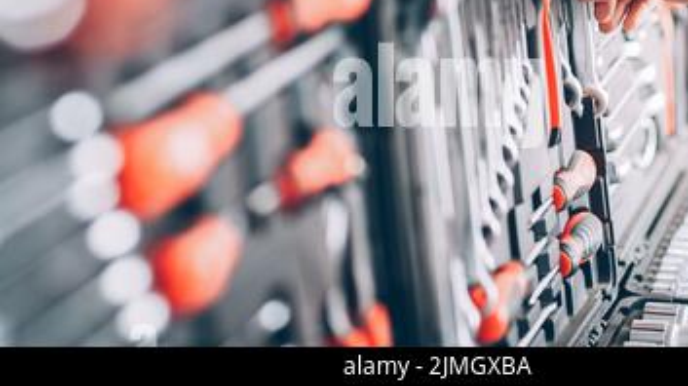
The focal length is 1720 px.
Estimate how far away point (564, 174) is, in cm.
134.7
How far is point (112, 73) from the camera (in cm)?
96.5
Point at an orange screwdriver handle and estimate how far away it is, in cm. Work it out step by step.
Pixel: (176, 153)
Opposite edges: (121, 201), (230, 104)
Apparent size = √((230 − 121)² + (201 − 104)²) = 146 px
Real size ≈ 8.5 cm
Distance from the camera = focal length × real size / apparent size = 1720 × 8.5 / 146 = 100.1 cm
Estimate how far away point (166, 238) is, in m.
0.993
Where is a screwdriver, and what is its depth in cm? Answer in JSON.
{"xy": [254, 34], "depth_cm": 103.8}
